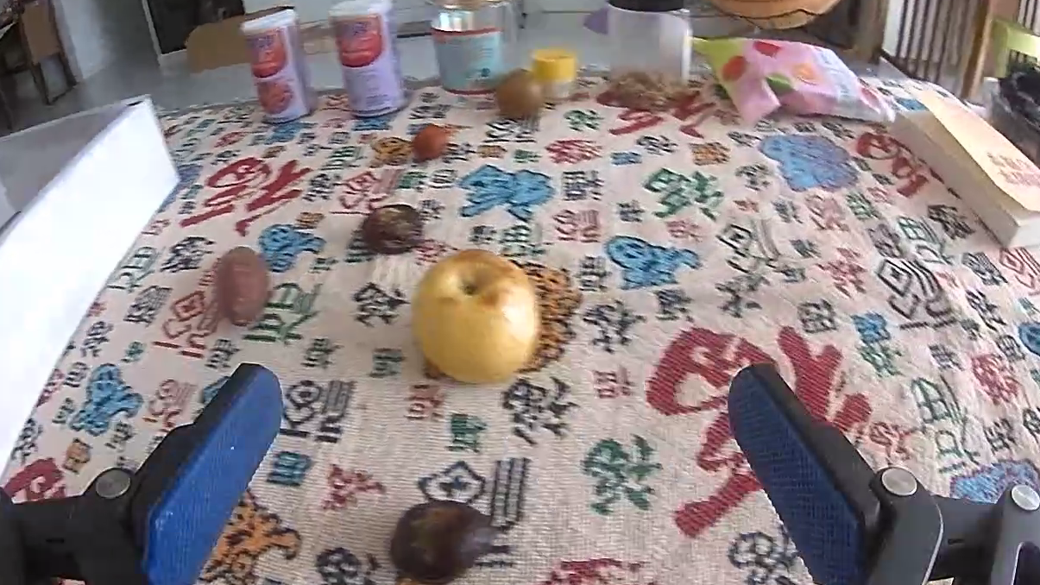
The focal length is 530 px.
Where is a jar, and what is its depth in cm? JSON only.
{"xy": [472, 45], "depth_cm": 49.6}
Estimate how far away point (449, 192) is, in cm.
40.6
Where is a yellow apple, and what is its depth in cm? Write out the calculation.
Position in the image: (477, 316)
Edges: (476, 249), (476, 384)
Size in pixels = 384 − 249 = 135 px
Physical size ≈ 6.6 cm
Depth = focal length × physical size / size in pixels = 530 × 6.6 / 135 = 25.9 cm
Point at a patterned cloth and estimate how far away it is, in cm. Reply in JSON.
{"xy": [666, 381], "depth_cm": 24.8}
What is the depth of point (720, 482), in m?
0.198
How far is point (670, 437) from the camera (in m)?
0.222
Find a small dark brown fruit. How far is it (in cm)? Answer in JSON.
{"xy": [438, 540], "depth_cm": 16.7}
